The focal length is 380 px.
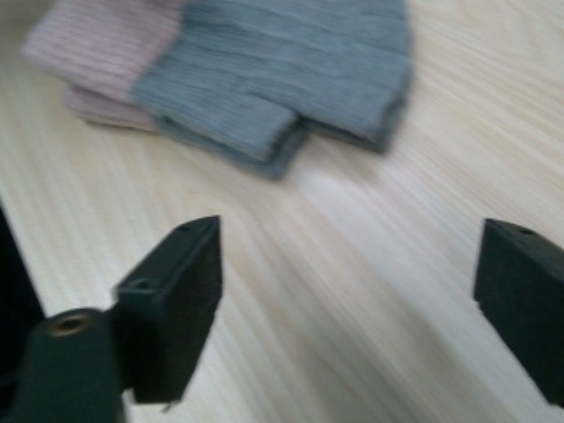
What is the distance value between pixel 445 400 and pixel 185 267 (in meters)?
0.091

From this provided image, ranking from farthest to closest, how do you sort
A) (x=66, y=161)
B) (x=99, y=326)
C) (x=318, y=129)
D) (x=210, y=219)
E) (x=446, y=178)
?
(x=66, y=161) → (x=318, y=129) → (x=446, y=178) → (x=210, y=219) → (x=99, y=326)

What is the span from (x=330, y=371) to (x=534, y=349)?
66 mm

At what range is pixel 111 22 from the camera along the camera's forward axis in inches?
6.76

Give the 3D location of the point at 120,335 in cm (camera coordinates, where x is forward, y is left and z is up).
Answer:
(6.6, 2.7, -2.1)

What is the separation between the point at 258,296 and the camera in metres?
0.140

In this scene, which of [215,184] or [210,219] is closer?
[210,219]

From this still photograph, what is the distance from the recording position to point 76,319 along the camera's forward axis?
65 millimetres

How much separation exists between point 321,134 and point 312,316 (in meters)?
0.080

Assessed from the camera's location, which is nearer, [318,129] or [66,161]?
[318,129]

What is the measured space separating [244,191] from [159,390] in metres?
0.102

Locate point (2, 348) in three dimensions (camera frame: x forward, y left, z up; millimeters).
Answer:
(256, 176, -87)

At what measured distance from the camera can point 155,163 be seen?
17.8 cm

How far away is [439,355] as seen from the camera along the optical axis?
0.119 metres

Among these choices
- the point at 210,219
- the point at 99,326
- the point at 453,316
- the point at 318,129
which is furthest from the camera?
the point at 318,129

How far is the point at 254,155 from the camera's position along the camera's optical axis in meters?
0.151

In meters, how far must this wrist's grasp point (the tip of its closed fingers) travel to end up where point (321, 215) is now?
0.040

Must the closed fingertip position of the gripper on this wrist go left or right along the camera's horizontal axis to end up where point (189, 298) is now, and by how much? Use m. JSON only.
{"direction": "left", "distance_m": 0.035}

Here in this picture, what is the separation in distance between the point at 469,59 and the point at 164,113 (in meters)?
0.143

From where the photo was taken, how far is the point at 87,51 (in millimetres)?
169

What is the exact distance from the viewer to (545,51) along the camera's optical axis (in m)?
0.170

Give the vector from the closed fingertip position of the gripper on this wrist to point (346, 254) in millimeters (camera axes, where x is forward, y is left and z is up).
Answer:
(30, -6, -10)

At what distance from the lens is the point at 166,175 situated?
173 mm

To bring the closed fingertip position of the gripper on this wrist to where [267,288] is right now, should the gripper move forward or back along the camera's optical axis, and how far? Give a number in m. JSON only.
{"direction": "forward", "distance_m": 0.029}

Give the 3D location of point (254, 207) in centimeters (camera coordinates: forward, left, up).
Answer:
(15.8, 1.1, 0.2)

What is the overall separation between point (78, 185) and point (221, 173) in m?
0.066
